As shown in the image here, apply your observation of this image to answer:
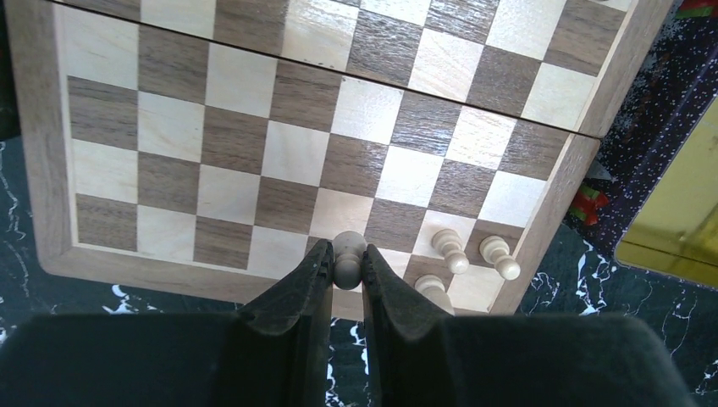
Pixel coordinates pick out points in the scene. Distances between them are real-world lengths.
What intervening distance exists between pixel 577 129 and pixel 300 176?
147 millimetres

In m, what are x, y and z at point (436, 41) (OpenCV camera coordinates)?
(0.039, -0.076, 0.169)

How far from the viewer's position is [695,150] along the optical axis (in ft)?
0.73

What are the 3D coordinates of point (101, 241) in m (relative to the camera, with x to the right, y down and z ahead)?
(-0.138, 0.019, 0.199)

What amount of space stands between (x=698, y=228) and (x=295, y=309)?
0.30 metres

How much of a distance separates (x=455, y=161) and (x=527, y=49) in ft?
0.20

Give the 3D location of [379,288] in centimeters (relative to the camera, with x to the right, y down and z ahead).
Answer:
(0.7, 2.1, 9.4)

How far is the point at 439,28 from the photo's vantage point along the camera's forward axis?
167 mm

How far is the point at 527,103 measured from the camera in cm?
18.3

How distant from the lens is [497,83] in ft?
0.59

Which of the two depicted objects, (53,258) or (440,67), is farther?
(53,258)

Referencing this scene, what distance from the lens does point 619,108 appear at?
188 millimetres

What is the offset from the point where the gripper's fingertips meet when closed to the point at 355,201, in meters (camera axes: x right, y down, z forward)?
(0.004, -0.021, 0.050)

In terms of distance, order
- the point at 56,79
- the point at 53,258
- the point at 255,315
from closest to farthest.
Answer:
the point at 255,315 < the point at 56,79 < the point at 53,258

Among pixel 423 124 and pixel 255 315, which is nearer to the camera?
pixel 255 315

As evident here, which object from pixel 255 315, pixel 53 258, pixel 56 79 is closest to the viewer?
pixel 255 315

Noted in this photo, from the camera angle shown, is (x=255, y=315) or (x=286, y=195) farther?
(x=286, y=195)

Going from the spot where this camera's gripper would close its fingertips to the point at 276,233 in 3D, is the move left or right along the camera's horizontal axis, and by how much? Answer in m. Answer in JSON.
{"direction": "left", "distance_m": 0.040}

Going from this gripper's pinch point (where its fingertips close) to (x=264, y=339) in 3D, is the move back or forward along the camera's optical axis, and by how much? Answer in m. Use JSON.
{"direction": "back", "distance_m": 0.108}

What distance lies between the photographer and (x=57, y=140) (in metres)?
0.18

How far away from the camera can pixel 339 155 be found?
188mm

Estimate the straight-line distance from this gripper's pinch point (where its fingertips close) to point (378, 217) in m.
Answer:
0.06

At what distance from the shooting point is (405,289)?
0.09 m

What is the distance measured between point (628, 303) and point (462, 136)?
0.21m

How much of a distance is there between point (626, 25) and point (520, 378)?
20.8 cm

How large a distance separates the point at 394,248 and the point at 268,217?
0.07 meters

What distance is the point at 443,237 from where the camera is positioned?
0.673 ft
